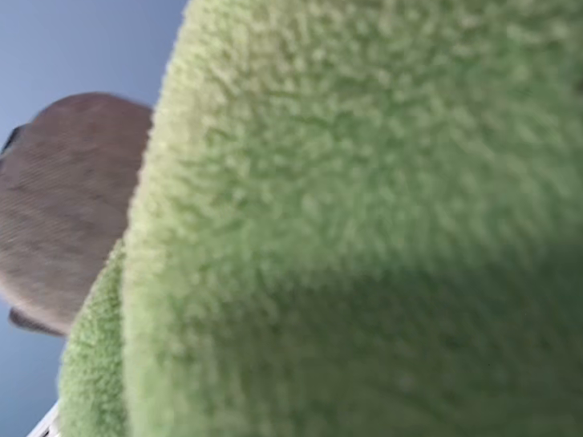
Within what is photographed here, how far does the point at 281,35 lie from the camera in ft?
0.177

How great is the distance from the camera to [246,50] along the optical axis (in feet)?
0.181

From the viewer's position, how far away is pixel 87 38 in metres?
0.682

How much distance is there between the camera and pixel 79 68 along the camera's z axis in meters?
0.691

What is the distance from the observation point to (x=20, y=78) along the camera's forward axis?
2.194 feet

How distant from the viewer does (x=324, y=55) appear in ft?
0.175

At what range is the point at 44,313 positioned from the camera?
0.486 feet
